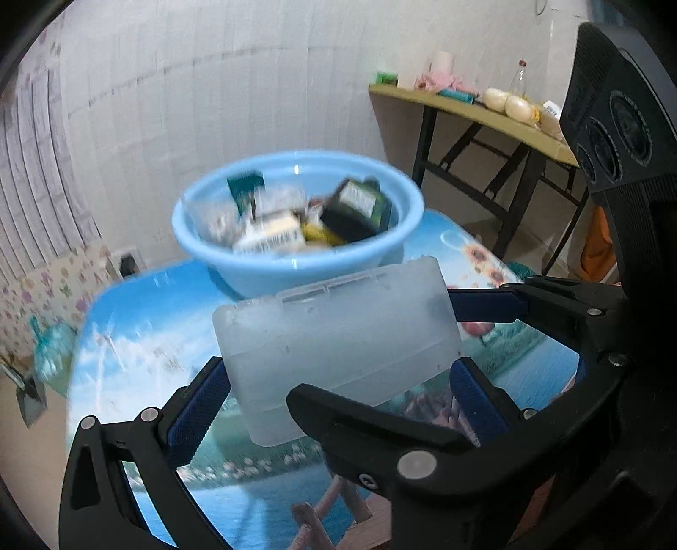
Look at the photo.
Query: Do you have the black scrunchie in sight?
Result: No.
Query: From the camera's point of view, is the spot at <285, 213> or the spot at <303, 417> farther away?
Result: The spot at <285, 213>.
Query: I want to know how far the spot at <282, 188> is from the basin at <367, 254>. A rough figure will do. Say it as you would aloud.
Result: Twelve centimetres.
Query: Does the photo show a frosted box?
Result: Yes.
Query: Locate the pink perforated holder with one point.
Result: Not in frame.
